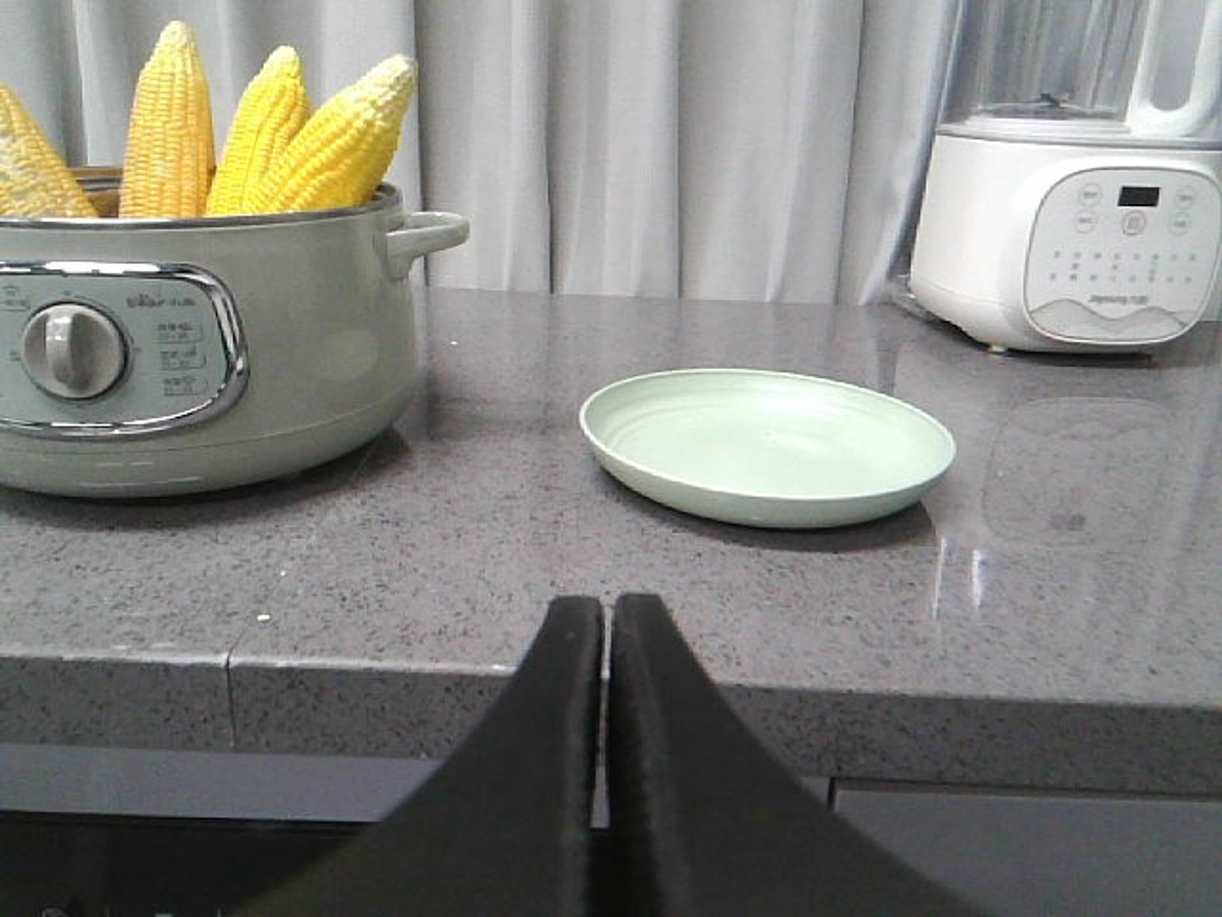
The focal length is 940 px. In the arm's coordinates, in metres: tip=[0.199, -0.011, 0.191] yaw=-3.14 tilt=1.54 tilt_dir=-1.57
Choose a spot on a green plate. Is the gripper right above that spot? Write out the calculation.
Green plate: pixel (768, 444)
Spot straight below the gripper: below the image
Offset right in the image ≈ 0.100 m
Offset up in the image ≈ 0.388 m
Image right, in the arm's axes = (cos(yaw), sin(yaw)) = (cos(-3.14), sin(-3.14)) = (-1.000, -0.002)
Image up, in the arm's axes = (-sin(yaw), cos(yaw)) = (0.002, -1.000)
Move = offset right * image right + offset up * image up = 0.100 * (-1.000, -0.002) + 0.388 * (0.002, -1.000) = (-0.099, -0.388) m
Target = tip + move = (0.199, -0.011) + (-0.099, -0.388) = (0.100, -0.399) m
Length of the move = sqrt((-0.099)^2 + (-0.388)^2) = 0.400 m
Lined up (within 0.02 m)? 0.400 >= 0.02, so no
